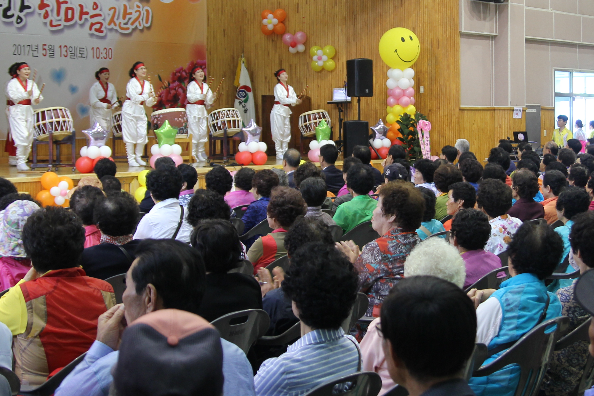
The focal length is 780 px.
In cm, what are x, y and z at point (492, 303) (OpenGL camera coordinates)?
(69, -37, -274)

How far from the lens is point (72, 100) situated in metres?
12.7

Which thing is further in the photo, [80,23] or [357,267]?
[80,23]

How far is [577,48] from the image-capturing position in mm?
14655

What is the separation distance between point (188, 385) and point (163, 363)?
0.17 feet

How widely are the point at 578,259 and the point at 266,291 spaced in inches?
53.9

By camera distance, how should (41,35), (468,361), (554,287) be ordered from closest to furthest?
1. (468,361)
2. (554,287)
3. (41,35)

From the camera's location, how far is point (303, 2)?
14262mm

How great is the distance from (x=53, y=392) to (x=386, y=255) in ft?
4.73

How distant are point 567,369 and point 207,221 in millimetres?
1424

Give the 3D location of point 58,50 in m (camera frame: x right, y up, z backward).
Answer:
(-3.69, 2.32, -12.52)

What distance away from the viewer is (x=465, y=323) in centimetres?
164

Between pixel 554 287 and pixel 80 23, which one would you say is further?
pixel 80 23

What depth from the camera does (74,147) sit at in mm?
12205

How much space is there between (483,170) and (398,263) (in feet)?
9.66

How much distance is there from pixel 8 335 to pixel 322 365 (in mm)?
1003

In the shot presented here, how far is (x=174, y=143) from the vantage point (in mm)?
11165

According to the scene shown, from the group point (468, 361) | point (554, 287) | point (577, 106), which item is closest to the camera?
point (468, 361)

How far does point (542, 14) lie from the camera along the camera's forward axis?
1373 centimetres

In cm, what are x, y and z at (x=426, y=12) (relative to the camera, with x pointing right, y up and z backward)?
(213, 305, -1253)

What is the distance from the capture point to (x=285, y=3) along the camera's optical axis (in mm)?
14396

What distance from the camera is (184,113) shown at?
40.0 ft

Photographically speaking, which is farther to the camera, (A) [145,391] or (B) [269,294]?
(B) [269,294]
